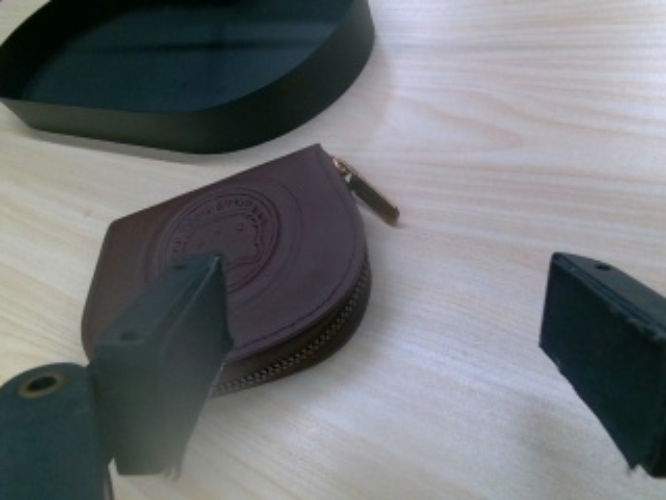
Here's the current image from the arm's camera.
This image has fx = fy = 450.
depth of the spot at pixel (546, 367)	13.7 cm
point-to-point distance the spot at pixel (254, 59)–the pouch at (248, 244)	16.4 cm
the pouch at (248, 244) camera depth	16.4 cm
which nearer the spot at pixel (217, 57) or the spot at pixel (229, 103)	the spot at pixel (229, 103)
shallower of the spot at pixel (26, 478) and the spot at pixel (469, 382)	the spot at pixel (26, 478)
